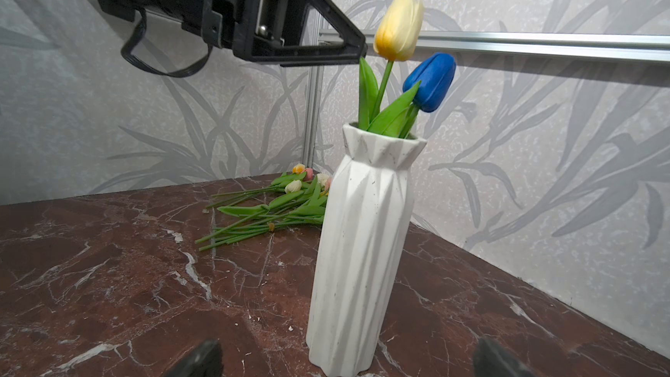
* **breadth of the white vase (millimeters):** 75
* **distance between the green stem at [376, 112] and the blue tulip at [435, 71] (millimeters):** 52
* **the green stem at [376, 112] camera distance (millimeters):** 212
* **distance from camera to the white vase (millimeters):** 207
